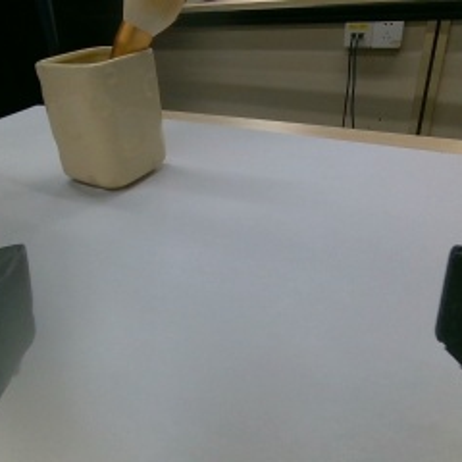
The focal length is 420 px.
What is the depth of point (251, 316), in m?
0.22
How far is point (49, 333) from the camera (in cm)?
22.6
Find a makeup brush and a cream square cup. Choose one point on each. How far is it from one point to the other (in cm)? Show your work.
Makeup brush: at (143, 24), depth ~ 33.4 cm
Cream square cup: at (101, 91), depth ~ 32.3 cm
Difference across the image ~ 6.6 cm
Depth difference = 33.4 - 32.3 = 1.1 cm
Total distance = sqrt(difference across the image**2 + depth difference**2) = sqrt(6.6**2 + 1.1**2) = 6.7 cm
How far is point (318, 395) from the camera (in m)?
0.18
